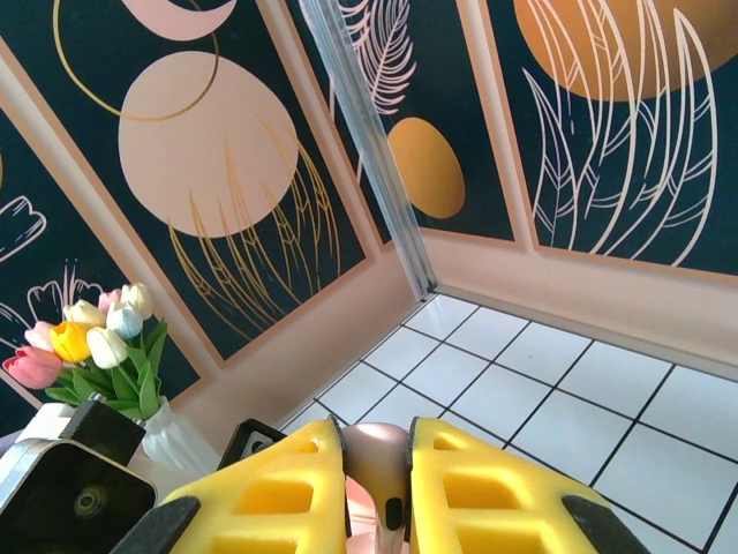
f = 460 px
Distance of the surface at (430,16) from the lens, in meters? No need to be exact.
0.57 m
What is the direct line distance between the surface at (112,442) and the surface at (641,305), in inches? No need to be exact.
24 in
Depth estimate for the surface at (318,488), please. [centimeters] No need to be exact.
7 cm
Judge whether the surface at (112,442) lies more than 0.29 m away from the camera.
no
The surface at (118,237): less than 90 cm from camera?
yes
